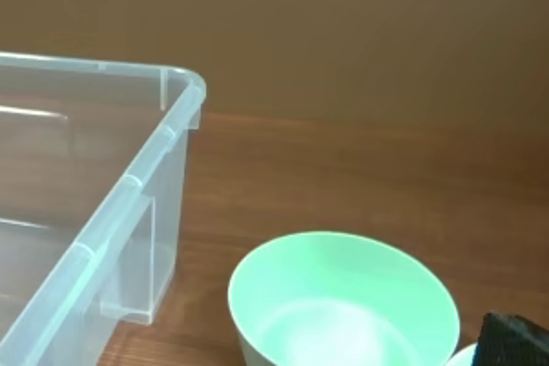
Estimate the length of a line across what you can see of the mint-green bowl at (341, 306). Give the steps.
Real size ≈ 11.5 cm
Edges: (228, 300), (454, 343)
Apparent size = √((454 − 228)² + (343 − 300)²) = 230 px
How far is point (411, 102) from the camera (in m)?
0.61
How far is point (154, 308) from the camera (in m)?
0.36
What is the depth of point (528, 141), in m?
0.59
